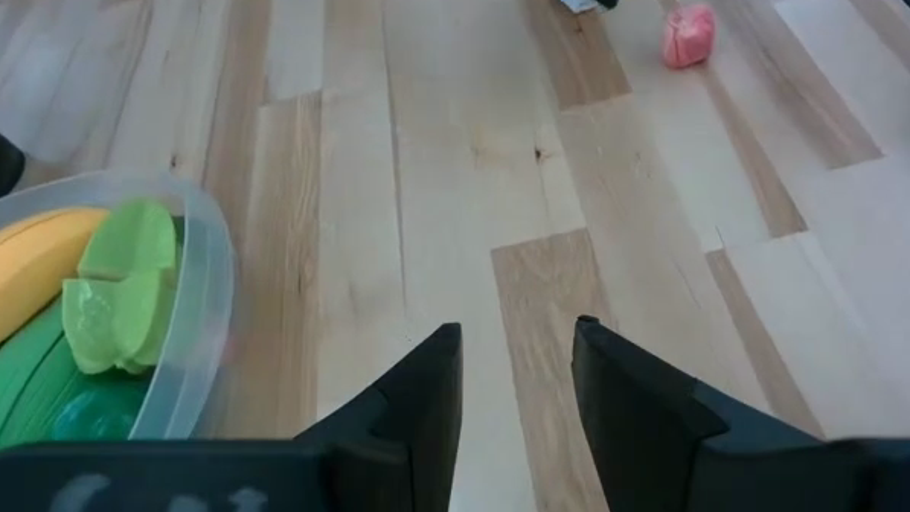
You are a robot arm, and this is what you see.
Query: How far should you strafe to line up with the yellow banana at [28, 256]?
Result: 0.193 m left.
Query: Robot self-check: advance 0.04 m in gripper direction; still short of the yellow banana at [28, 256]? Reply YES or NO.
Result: YES.
